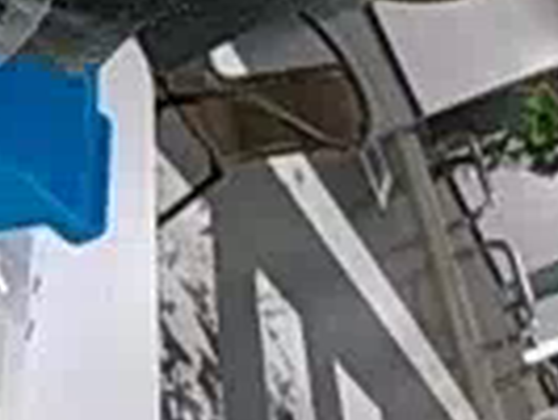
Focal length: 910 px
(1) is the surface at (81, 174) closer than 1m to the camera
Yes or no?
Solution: Yes
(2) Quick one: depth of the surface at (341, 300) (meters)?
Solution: 4.52m
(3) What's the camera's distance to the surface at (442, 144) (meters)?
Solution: 8.56m
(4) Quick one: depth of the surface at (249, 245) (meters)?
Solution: 3.60m
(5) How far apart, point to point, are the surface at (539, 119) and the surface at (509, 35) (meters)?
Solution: 0.83m
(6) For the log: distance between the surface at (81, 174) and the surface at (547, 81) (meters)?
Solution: 8.26m
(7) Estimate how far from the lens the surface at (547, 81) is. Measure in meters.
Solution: 8.31m
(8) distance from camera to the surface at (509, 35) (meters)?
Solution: 8.32m
